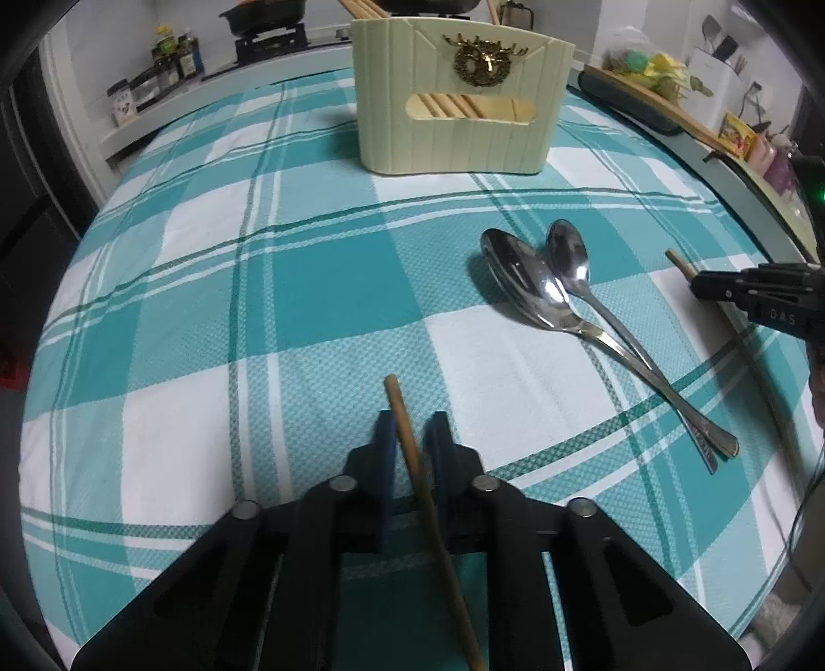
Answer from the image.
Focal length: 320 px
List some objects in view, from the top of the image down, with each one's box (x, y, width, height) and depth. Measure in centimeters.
1. cream utensil holder: [352, 17, 222, 158]; 20.4 cm
2. metal spoon: [546, 219, 172, 254]; 15.4 cm
3. metal spoon: [481, 229, 257, 226]; 14.3 cm

